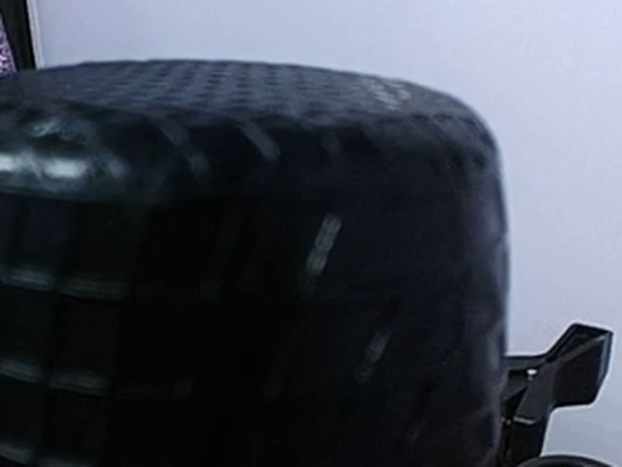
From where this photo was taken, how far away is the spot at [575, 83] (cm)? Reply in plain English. In camera coordinates, the spot at [575, 83] has a depth of 51 cm.
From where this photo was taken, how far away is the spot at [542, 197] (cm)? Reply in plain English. In camera coordinates, the spot at [542, 197] has a depth of 54 cm.
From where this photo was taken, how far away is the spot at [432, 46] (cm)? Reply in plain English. In camera coordinates, the spot at [432, 46] has a depth of 55 cm.
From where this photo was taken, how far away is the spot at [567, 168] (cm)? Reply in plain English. In camera coordinates, the spot at [567, 168] has a depth of 53 cm.
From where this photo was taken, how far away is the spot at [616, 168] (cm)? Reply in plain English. In camera coordinates, the spot at [616, 168] has a depth of 51 cm.
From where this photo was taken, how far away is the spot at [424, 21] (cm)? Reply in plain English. In camera coordinates, the spot at [424, 21] has a depth of 55 cm.
